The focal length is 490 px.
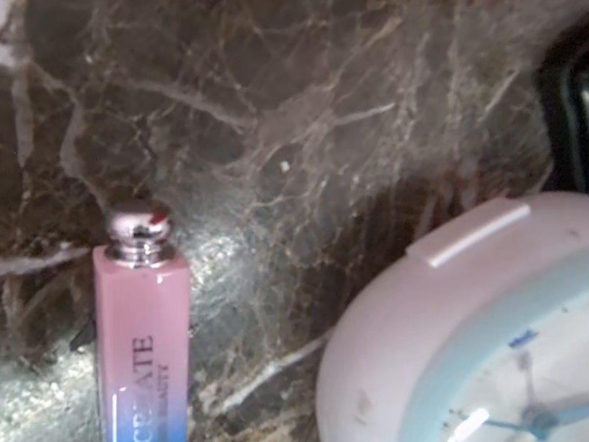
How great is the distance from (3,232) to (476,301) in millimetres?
110

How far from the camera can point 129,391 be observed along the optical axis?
10.3 cm

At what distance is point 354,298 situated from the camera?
5.96 inches

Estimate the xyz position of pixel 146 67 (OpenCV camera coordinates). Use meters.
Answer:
(-0.034, -0.033, 0.108)

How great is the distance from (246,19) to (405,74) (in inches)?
1.83

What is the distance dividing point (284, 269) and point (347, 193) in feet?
0.09

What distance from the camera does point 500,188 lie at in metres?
0.17

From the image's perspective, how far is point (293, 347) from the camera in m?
0.14

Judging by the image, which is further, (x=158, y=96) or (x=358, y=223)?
(x=358, y=223)

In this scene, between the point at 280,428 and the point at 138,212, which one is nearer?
the point at 138,212

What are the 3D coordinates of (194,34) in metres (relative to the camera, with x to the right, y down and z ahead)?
(-0.023, -0.040, 0.112)

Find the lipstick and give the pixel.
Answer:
(140, 398)

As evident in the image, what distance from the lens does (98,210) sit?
0.360 ft

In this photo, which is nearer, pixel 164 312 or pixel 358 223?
pixel 164 312

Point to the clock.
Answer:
[513, 390]

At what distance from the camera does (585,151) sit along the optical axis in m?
0.17

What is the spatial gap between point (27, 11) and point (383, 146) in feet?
0.31

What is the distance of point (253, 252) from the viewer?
132 mm

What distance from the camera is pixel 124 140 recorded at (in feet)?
0.36
